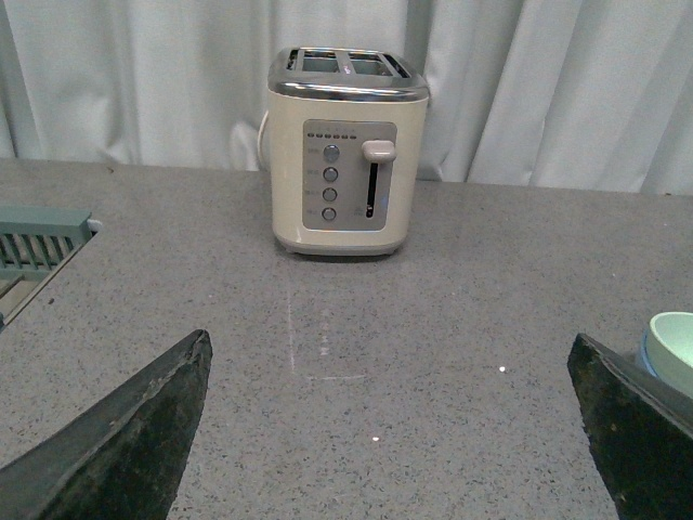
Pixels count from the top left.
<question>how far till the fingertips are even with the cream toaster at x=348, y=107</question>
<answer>about 0.328 m</answer>
